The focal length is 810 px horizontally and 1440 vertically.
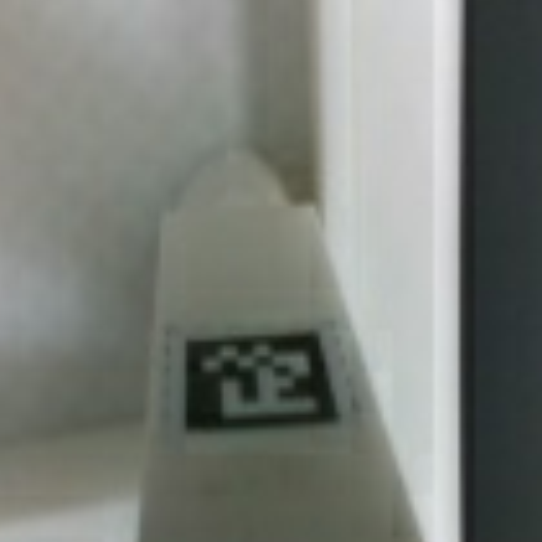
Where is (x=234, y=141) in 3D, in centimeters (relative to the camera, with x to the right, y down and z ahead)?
(-0.8, -1.7, 18.9)

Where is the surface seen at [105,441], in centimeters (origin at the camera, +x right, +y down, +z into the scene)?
(-4.0, 2.3, 19.3)

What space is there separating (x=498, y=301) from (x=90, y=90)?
102 mm

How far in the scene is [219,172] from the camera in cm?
18.5

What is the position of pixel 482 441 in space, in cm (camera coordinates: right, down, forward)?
(5.4, 2.4, 20.8)

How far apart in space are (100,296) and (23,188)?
2.3cm

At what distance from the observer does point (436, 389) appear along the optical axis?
17.5 cm

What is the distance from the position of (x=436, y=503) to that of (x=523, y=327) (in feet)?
0.136

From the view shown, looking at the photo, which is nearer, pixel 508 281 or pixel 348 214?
pixel 348 214

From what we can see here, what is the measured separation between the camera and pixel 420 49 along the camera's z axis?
0.533 ft

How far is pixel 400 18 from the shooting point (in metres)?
0.161

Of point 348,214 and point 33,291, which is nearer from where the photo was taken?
point 348,214

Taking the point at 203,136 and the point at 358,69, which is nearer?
the point at 358,69

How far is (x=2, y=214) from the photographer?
18.8 centimetres

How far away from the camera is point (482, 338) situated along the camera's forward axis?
20.4 centimetres

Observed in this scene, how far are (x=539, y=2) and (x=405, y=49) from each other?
4.7cm

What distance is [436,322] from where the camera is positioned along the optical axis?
17.2 cm

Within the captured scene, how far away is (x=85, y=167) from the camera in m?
0.188

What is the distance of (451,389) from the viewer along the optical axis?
17.5 cm

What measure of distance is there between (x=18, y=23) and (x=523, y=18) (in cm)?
11.4
